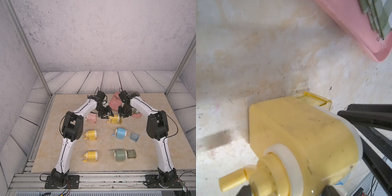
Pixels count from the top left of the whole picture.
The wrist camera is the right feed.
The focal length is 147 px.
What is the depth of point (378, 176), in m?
0.125
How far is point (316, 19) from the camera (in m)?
0.147
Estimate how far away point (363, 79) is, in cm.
25.7
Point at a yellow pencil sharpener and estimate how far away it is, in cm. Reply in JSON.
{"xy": [302, 147], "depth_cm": 8.8}
